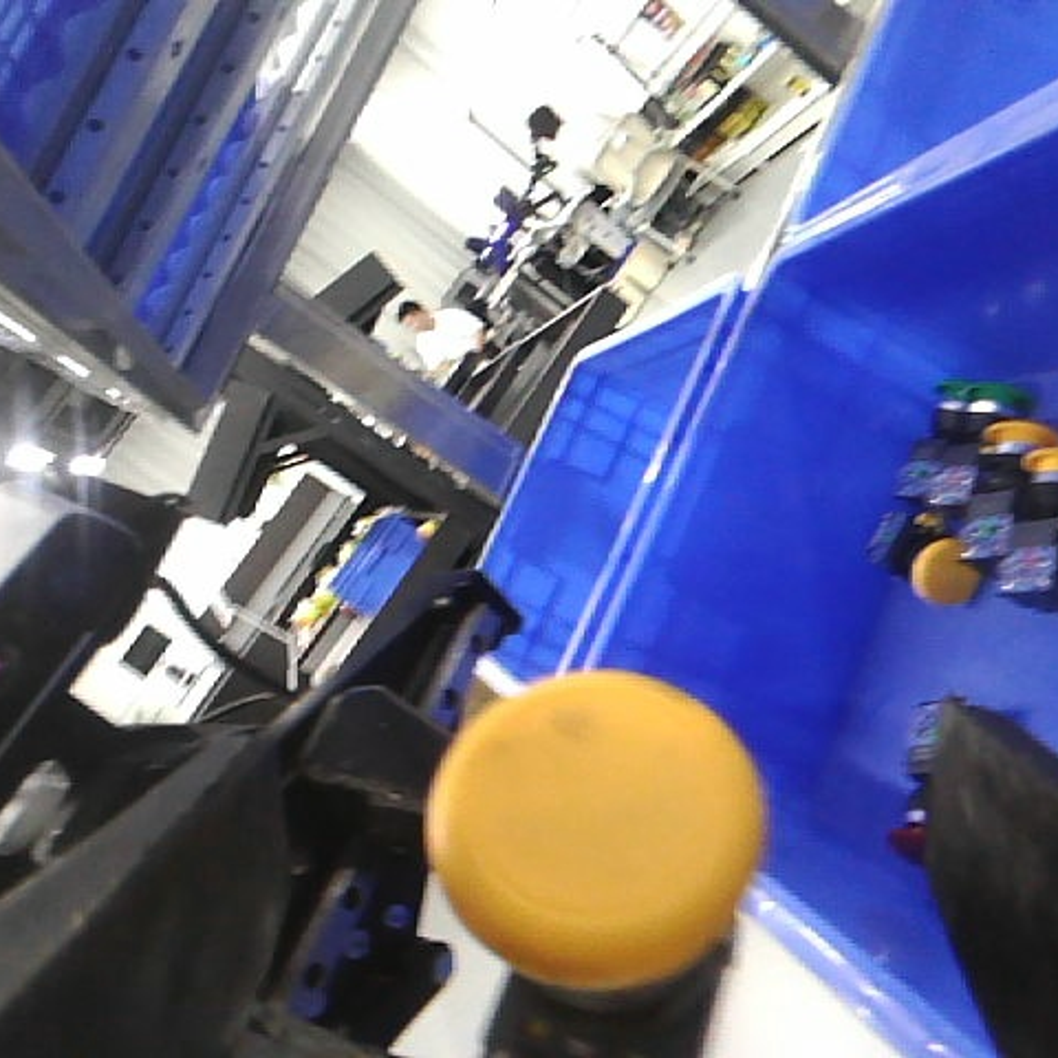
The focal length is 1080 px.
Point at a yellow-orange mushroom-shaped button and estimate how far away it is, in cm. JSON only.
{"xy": [598, 816], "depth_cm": 11.9}
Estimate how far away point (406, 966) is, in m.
0.217
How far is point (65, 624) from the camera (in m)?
0.200
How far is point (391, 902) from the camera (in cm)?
21.4
